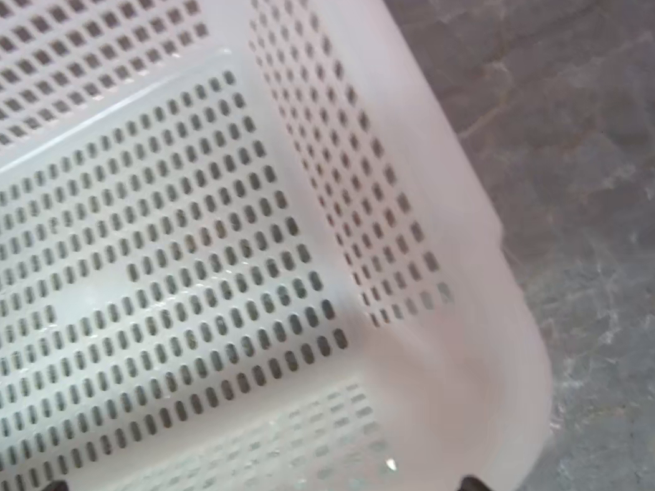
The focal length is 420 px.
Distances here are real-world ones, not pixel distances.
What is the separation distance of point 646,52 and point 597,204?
0.080 m

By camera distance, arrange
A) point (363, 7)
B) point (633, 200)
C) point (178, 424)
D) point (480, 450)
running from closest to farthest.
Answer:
point (480, 450)
point (363, 7)
point (178, 424)
point (633, 200)

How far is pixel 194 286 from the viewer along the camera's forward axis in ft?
0.771

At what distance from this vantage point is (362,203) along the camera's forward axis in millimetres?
182

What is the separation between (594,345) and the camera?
229 mm

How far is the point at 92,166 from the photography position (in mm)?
251

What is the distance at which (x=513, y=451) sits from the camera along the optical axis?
0.410 ft

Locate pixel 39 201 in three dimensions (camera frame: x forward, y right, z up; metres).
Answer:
(0.248, -0.187, 0.027)

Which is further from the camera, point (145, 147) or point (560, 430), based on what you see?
point (145, 147)

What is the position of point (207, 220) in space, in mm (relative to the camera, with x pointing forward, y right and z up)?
(242, -72, 14)

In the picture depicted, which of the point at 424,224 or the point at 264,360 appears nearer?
the point at 424,224

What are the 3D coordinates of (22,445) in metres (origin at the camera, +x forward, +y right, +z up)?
(0.220, -0.182, -0.112)

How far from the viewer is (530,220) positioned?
24.1 centimetres

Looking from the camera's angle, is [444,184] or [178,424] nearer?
[444,184]

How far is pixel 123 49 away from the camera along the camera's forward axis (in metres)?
0.234

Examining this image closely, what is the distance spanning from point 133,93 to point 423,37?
0.177m

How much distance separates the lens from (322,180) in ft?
0.705

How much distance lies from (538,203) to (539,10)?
0.102 meters

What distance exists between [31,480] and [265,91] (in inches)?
10.07

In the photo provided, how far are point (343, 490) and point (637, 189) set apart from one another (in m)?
0.207

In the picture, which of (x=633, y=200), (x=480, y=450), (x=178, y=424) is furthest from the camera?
(x=633, y=200)

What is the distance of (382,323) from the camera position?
0.207 m

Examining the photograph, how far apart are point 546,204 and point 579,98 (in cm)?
5.6
